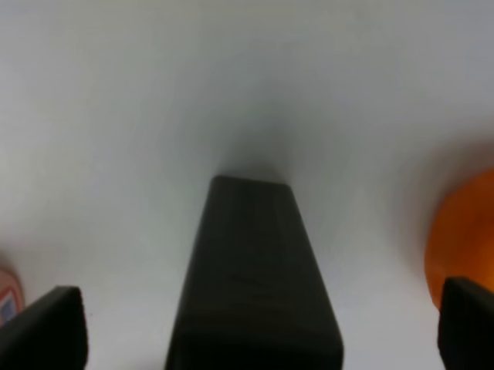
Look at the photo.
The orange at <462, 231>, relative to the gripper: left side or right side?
I'd say right.
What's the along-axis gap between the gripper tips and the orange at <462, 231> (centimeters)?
4.8 centimeters along the approach axis.
